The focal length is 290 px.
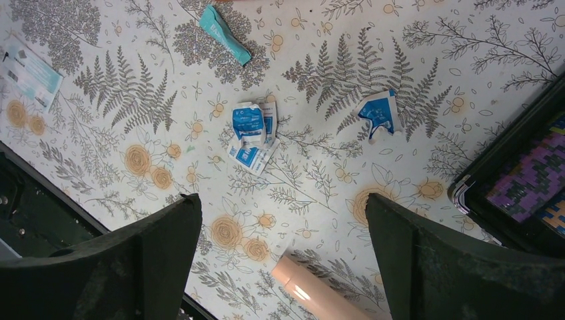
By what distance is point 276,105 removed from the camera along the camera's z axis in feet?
1.003

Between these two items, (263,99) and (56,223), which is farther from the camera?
(56,223)

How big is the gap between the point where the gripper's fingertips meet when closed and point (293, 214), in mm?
172

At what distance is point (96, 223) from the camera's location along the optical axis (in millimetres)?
402

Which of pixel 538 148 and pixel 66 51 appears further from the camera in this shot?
pixel 66 51

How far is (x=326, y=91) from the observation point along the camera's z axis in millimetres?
289

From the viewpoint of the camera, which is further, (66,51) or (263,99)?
(66,51)

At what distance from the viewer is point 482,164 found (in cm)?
23.3

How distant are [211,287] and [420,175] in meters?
0.279

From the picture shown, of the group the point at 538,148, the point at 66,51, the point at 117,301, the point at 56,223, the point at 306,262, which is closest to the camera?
the point at 117,301

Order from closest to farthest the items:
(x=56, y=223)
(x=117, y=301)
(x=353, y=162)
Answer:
(x=117, y=301)
(x=353, y=162)
(x=56, y=223)

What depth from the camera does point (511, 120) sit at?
249 millimetres

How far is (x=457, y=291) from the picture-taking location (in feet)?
0.229

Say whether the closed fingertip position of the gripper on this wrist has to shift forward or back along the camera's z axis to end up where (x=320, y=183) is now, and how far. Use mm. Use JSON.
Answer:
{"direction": "forward", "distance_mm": 155}

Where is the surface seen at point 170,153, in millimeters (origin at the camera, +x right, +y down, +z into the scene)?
(-139, -12, 350)

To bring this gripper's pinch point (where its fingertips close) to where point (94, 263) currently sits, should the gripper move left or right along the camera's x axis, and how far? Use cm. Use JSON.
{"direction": "left", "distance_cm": 4.4}

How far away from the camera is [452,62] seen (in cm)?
25.6

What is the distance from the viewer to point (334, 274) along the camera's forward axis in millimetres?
313

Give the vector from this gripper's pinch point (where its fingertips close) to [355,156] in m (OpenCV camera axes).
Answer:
(0.071, -0.025, 0.141)

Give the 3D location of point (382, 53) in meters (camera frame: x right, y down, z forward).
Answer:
(0.092, -0.103, 0.270)

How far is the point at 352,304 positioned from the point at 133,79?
361 millimetres

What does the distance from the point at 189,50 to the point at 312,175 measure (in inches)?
7.75

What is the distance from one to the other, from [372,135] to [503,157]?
0.339 feet

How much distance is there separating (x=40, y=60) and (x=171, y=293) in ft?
1.433

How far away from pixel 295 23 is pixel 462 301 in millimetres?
282

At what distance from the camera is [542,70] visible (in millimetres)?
238

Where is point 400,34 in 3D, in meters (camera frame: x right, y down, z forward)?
(0.106, -0.119, 0.264)
